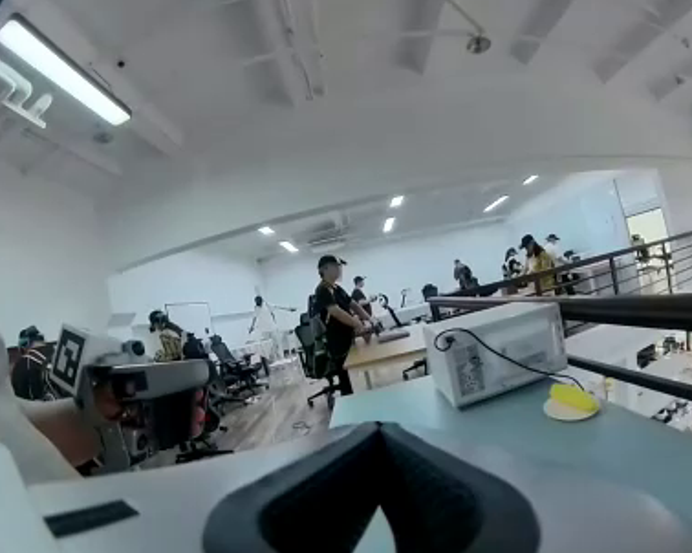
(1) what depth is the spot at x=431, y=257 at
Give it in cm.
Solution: 557.9cm, roughly.
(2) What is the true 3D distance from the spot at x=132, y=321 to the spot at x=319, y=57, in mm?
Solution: Estimated: 3384mm.
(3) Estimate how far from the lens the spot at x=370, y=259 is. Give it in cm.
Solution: It's about 562.6cm away.
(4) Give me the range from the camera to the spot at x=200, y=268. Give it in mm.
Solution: About 4555mm.
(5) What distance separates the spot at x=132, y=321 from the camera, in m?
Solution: It's about 2.889m away.
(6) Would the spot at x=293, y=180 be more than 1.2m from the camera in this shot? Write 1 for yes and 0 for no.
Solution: 1
